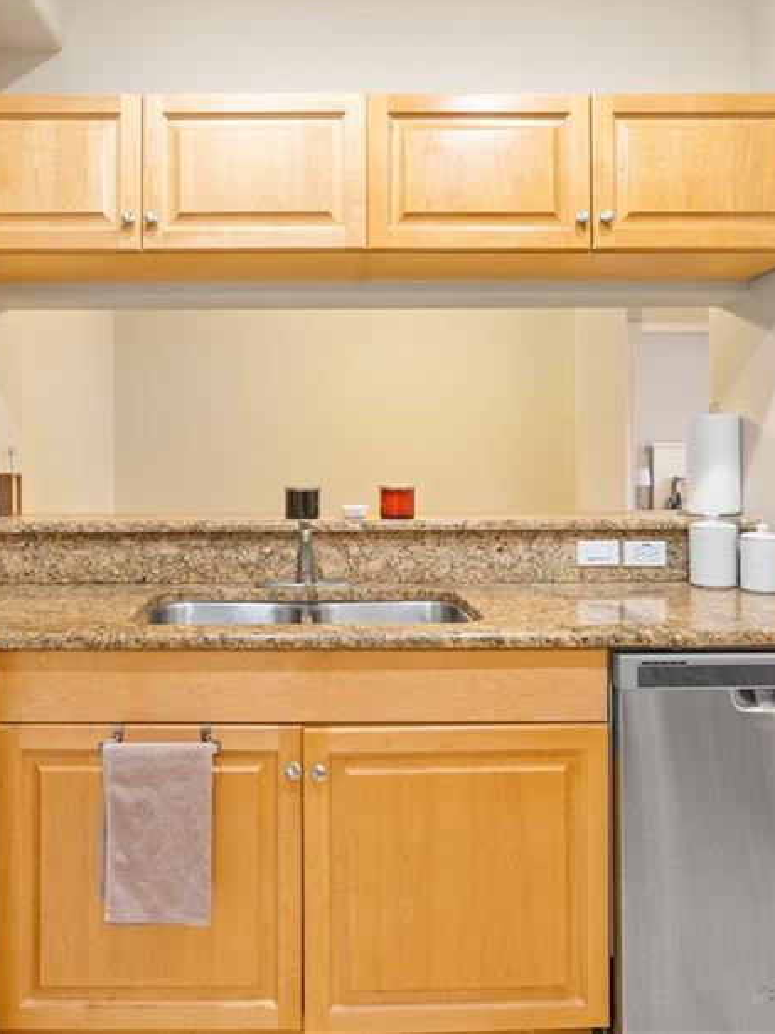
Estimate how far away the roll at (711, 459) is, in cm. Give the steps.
Endpoints: (714, 412), (714, 518)
Physical size ≈ 30.5 cm
Size in the image = 518 - 412 = 106 px
Focal length ≈ 770 px
Distance from the camera = focal length * physical size / size in the image = 770 * 30.5 / 106 = 221.6 cm
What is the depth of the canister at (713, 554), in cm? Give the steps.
Endpoints: (713, 519), (713, 589)
Physical size ≈ 18.9 cm
Size in the image = 589 - 519 = 70 px
Distance from the camera = focal length * physical size / size in the image = 770 * 18.9 / 70 = 207.9 cm
